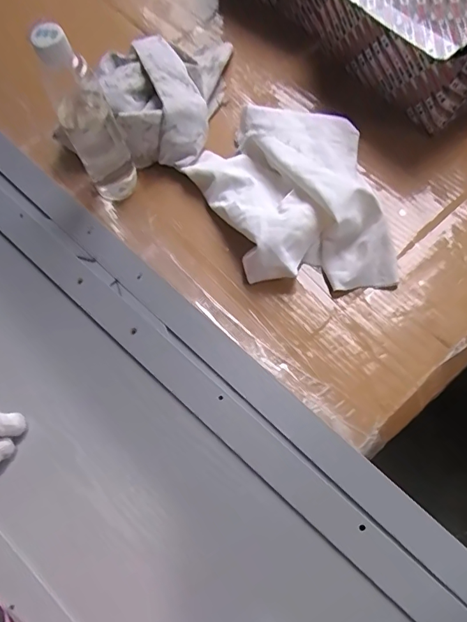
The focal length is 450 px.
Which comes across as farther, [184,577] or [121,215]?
[121,215]

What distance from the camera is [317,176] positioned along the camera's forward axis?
0.581 metres

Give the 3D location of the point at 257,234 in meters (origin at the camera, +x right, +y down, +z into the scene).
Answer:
(0.029, -0.078, 0.539)

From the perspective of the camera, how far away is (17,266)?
0.715 metres

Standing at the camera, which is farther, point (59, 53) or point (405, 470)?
point (405, 470)

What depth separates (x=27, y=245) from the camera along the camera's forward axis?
0.660 meters

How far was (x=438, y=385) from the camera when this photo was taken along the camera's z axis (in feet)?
1.660

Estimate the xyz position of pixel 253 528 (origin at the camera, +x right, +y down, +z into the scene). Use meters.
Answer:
(0.021, 0.233, 0.437)

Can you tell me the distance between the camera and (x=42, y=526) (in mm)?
431

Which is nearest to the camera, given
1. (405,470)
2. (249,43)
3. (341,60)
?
(341,60)

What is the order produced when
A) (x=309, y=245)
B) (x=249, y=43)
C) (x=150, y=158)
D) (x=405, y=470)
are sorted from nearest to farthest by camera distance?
(x=309, y=245)
(x=150, y=158)
(x=249, y=43)
(x=405, y=470)

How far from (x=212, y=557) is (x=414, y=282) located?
397 mm

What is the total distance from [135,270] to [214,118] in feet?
0.899

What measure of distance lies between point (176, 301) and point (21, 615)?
1.197 ft

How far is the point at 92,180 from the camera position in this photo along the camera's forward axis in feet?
2.148

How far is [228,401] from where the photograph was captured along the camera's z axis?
472mm

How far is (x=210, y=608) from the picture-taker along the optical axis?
1.325 ft

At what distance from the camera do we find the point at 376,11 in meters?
0.615

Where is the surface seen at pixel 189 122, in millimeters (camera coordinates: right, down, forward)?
(-54, -230, 641)

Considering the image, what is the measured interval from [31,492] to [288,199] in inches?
17.47

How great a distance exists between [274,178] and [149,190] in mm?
170

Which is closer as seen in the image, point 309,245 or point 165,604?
point 165,604

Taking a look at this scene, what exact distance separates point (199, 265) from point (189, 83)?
0.270 metres
